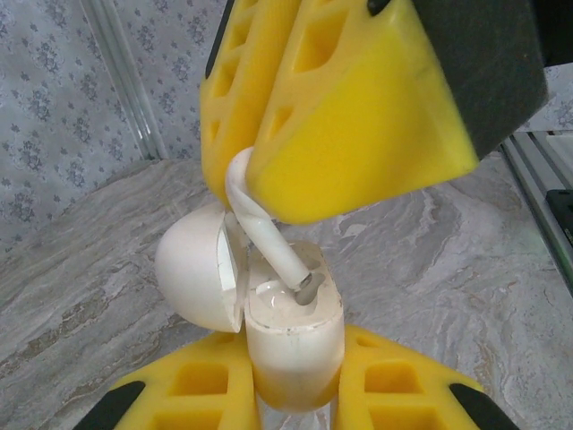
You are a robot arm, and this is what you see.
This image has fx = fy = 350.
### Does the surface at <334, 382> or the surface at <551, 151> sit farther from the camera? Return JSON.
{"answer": "surface at <551, 151>"}

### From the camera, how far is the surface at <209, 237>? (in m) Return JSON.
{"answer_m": 0.067}

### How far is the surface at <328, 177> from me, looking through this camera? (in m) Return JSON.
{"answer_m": 0.062}

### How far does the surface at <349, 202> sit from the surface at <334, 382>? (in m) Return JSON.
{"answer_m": 0.035}

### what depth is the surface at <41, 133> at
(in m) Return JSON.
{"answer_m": 0.591}

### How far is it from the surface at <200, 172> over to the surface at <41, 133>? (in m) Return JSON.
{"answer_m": 0.270}

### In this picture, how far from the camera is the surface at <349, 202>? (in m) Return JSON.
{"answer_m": 0.066}

